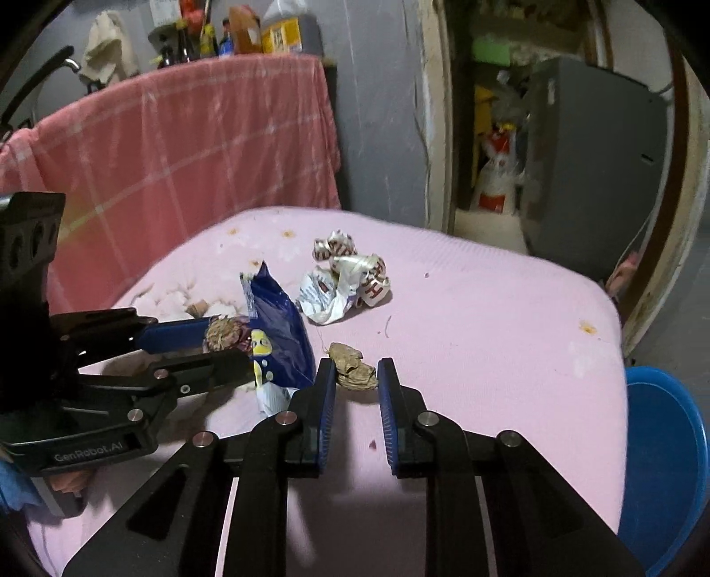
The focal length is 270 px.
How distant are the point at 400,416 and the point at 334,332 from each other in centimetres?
9.4

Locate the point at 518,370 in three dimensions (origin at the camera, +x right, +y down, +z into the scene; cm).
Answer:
(9.1, 4.1, 12.5)

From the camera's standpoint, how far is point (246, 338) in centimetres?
13.8

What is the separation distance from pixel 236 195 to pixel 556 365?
444 mm

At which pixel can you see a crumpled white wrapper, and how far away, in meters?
(342,284), 0.186 meters

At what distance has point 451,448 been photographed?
0.06m

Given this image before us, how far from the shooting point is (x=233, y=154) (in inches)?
13.66

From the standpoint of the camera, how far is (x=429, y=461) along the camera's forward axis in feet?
0.21

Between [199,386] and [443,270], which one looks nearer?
[199,386]

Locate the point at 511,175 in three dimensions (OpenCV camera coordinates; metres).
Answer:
(0.850, -0.647, 1.175)

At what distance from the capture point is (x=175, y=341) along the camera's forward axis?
13.7 cm

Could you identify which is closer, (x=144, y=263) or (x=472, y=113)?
(x=144, y=263)

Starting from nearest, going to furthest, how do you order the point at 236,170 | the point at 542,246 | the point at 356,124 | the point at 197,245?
the point at 197,245 → the point at 236,170 → the point at 356,124 → the point at 542,246

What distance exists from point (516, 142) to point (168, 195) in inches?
60.28

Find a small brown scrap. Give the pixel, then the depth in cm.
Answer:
(353, 366), 11.9 cm

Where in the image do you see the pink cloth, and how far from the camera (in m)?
[488,311], 0.163 m

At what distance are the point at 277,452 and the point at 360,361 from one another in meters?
0.07

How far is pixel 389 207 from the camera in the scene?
2.240 ft

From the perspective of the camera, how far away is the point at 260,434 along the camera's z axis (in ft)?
0.23

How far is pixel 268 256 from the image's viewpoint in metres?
0.24
